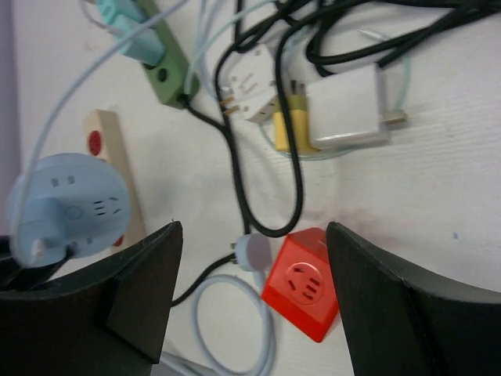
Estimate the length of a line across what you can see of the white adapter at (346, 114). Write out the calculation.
Real span: about 5.5 cm
Edge pixels: (341, 73), (351, 145)
Span in pixels = sqrt((351 - 341)^2 + (145 - 73)^2) = 73 px
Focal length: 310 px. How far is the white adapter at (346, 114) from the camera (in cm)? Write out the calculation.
Depth = focal length * real span / span in pixels = 310 * 5.5 / 73 = 23.4 cm
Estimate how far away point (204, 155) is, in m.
0.357
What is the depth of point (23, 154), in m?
0.669
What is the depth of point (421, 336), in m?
0.065
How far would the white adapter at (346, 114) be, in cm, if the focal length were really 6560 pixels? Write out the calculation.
Depth = focal length * real span / span in pixels = 6560 * 5.5 / 73 = 494.2 cm
